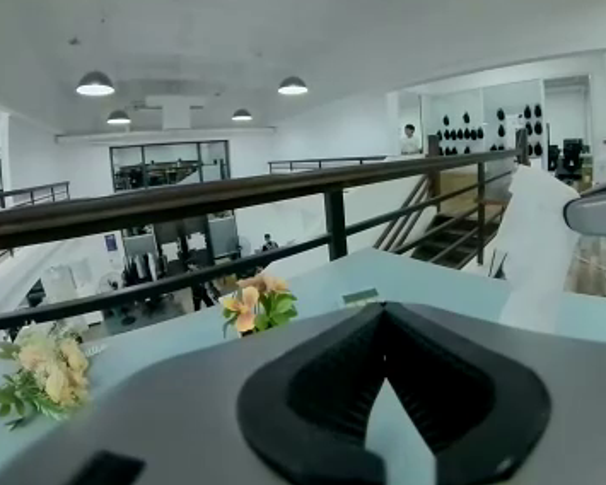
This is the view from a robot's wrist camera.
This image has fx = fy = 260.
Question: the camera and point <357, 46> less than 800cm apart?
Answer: Yes

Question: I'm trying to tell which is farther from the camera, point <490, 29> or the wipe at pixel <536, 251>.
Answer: I think point <490, 29>.

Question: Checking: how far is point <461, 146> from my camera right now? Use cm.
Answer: Depth: 417.8cm.

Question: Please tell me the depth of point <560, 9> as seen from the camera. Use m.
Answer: 1.084m.

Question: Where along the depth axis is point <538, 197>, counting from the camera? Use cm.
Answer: Depth: 13.5cm.

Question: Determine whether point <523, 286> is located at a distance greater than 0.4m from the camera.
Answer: No

